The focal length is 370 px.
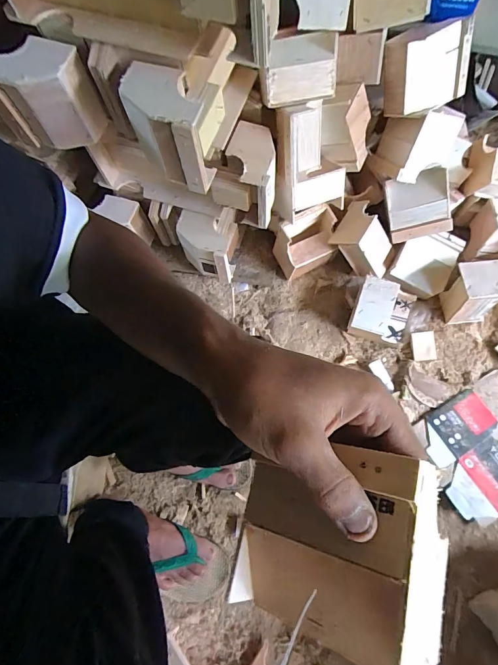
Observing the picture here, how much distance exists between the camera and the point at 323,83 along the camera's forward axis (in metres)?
0.549

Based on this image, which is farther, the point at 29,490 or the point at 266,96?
the point at 266,96

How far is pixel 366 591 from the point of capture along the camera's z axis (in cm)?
17.1

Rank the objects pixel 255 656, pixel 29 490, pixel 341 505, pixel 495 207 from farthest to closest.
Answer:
pixel 495 207 > pixel 255 656 > pixel 29 490 > pixel 341 505

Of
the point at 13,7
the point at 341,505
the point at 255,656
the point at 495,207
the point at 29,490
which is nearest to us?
the point at 341,505

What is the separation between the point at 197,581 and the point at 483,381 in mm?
631

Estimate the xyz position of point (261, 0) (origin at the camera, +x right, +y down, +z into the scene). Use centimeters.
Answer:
(1.1, -27.9, 34.0)

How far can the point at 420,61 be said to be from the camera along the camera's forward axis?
596 mm

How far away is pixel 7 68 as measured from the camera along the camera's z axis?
46.9cm

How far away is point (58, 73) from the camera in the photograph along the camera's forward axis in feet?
1.536

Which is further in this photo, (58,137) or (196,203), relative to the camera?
(196,203)

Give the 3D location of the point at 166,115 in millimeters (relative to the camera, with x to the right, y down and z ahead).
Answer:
(-89, -231, 421)

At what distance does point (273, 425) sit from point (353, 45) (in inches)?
26.04

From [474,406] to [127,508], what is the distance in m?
0.635

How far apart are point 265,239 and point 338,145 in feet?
0.700

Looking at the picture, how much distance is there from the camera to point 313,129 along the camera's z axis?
1.924 ft

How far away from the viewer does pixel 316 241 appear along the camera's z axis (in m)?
0.711

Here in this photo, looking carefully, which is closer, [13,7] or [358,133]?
[13,7]

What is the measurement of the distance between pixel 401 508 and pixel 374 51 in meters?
0.680

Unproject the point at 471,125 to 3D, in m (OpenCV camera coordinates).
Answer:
(0.450, -0.413, 0.795)

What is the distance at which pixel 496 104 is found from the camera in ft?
2.536

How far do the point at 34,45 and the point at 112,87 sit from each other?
0.117 meters

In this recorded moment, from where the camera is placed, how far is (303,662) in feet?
1.844
